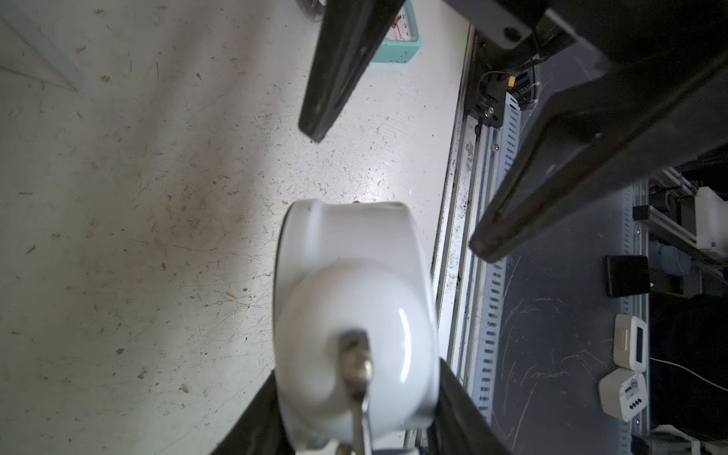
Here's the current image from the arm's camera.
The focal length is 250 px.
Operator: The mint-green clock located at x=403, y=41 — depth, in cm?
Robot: Roughly 29.2 centimetres
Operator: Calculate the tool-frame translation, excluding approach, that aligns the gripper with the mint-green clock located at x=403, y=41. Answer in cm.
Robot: Right by 4.7 centimetres, then up by 13.5 centimetres
